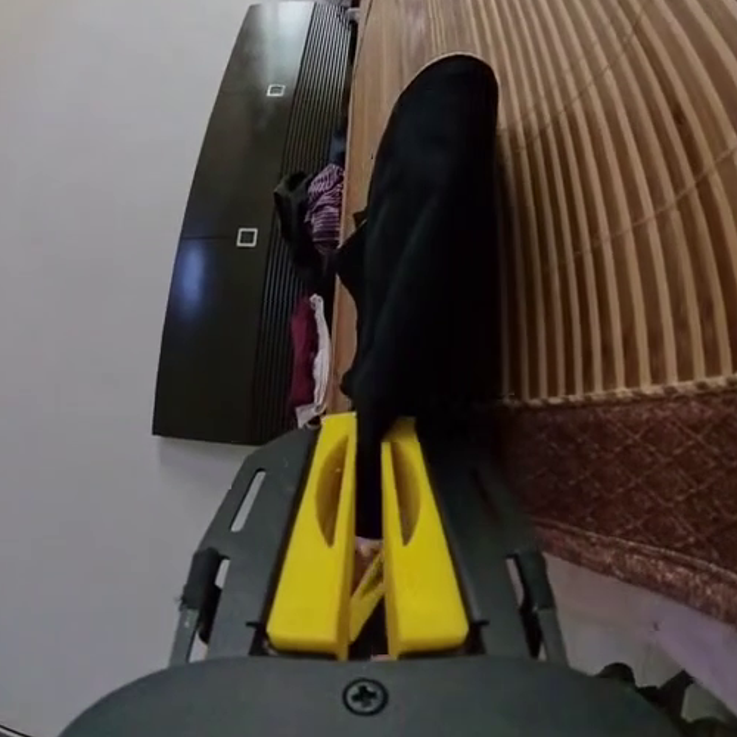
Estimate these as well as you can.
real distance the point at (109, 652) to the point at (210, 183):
2.007 metres
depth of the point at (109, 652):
1.300 metres
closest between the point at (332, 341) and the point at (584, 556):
the point at (584, 556)
